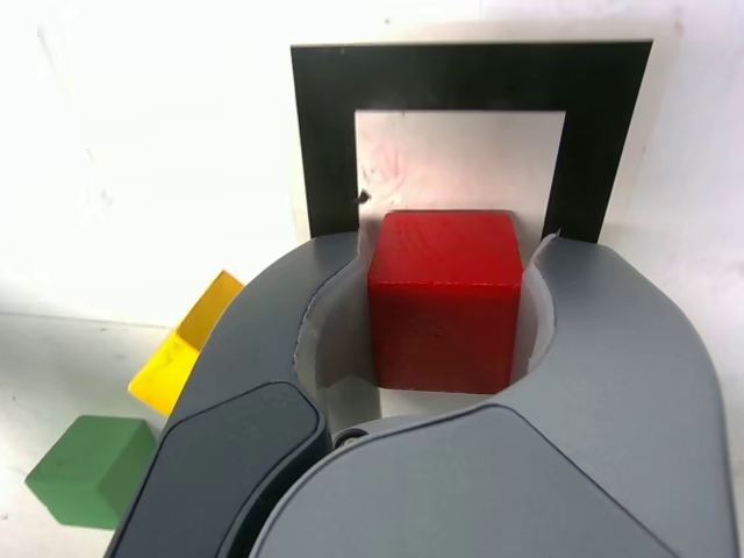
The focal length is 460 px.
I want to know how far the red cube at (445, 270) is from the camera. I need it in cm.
11.7
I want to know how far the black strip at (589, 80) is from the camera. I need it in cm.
12.4
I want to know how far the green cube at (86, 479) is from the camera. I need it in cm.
21.1
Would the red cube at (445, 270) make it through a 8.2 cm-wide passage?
yes
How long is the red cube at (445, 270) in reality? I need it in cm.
5.6
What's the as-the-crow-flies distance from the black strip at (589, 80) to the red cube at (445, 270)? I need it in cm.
6.7
